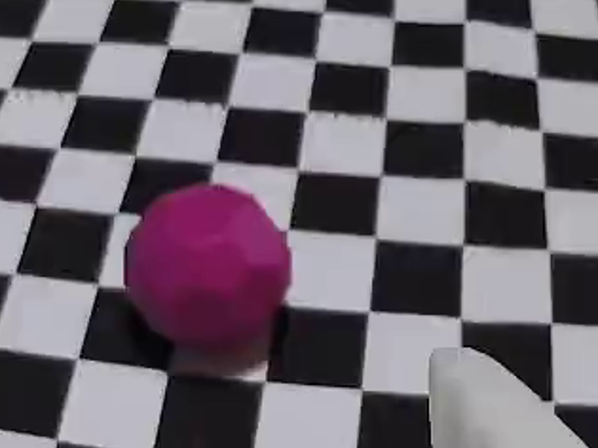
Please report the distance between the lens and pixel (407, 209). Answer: Approximately 24.2 cm.
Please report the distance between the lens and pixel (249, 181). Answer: Approximately 24.8 cm.
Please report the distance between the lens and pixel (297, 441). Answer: Approximately 20.4 cm.
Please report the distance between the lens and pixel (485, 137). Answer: Approximately 25.7 cm.
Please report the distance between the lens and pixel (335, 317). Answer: Approximately 22.3 cm.
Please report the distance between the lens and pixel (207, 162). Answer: Approximately 25.1 cm.
